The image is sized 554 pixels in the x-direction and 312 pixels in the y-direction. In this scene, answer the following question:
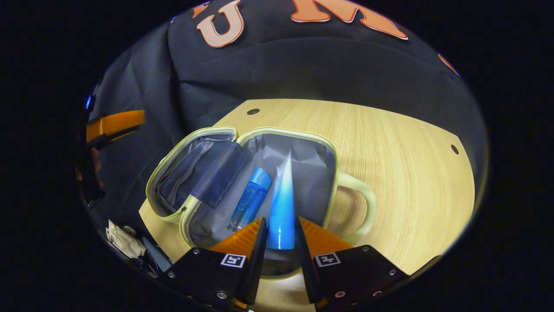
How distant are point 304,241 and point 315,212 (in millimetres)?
127

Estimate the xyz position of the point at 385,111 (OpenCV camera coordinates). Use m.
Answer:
(0.405, -0.213, 0.383)

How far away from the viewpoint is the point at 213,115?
27.54 inches

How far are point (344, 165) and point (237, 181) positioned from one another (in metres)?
0.230

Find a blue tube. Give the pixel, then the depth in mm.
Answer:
[281,208], 148 mm

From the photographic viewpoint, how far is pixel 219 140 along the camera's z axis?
352 mm

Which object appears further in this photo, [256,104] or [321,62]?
[256,104]

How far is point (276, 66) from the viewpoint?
15.42 inches

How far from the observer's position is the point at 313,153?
27.8cm

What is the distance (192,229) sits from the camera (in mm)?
172

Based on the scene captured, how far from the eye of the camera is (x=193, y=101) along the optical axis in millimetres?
639

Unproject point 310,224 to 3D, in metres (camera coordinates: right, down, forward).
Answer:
(0.031, 0.072, 0.122)

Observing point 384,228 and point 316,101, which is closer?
point 384,228

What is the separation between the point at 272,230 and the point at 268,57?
1.798ft

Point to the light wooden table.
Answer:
(403,173)

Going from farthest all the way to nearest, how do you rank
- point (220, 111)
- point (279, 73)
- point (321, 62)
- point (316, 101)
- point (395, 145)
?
point (220, 111), point (316, 101), point (279, 73), point (321, 62), point (395, 145)

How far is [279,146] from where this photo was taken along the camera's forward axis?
1.020 ft

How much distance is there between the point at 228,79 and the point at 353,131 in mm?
577

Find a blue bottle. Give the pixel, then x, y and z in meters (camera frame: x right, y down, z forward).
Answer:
(250, 200), at (-0.049, 0.078, 0.227)

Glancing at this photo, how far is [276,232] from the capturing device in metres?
0.126
